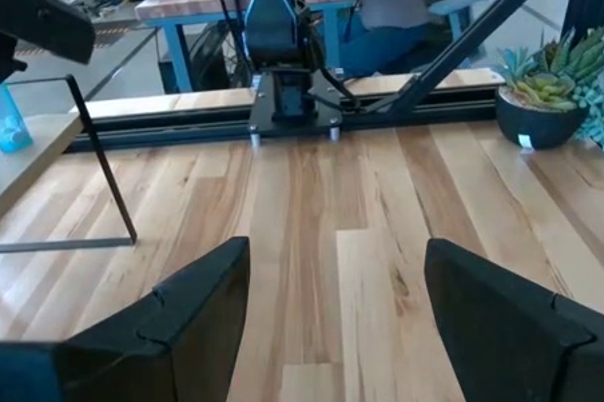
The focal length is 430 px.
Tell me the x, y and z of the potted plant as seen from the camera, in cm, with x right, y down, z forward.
(25.3, -8.4, 46.1)
